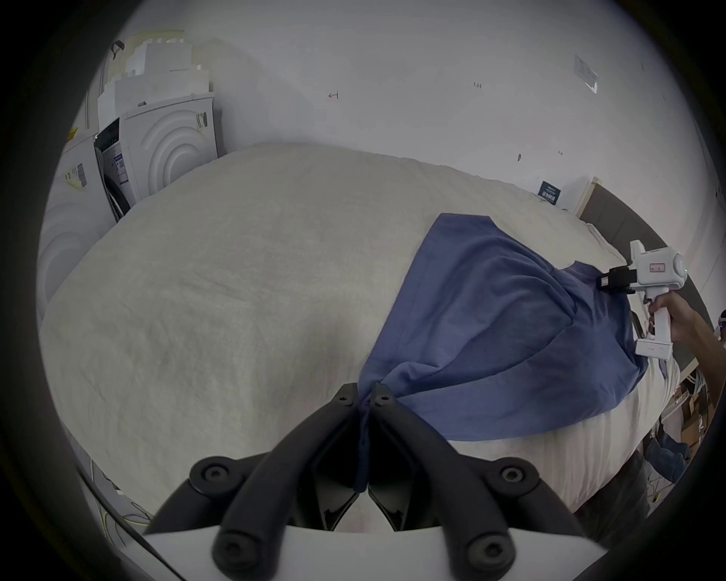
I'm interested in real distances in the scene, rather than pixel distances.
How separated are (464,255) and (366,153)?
73.6cm

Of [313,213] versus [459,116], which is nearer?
[313,213]

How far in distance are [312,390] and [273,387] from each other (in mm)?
35

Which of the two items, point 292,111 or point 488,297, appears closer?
point 488,297

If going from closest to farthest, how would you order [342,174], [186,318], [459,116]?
[186,318], [342,174], [459,116]

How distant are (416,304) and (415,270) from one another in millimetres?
57

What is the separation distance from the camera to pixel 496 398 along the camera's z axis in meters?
0.153

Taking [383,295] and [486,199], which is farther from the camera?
[486,199]

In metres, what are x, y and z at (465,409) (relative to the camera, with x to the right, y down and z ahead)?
(0.084, 0.098, 0.147)

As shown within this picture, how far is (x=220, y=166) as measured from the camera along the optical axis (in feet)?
1.806

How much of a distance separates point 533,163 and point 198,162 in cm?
171.4

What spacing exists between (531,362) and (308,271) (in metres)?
0.276

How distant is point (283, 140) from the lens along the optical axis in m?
0.867

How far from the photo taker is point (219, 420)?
13.2 centimetres

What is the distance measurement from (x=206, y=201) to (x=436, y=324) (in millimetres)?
504

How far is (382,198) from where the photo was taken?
0.424 meters

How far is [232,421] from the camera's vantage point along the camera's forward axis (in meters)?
0.134

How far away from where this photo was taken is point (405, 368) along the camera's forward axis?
16.8 centimetres

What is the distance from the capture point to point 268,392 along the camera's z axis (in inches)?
6.25

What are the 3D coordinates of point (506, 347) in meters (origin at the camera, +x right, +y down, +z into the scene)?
(0.152, 0.060, 0.192)

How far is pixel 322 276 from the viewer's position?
253 millimetres

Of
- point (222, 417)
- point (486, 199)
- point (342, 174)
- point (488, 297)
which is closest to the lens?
point (222, 417)

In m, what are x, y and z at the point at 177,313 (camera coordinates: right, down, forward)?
(-0.214, 0.026, 0.187)
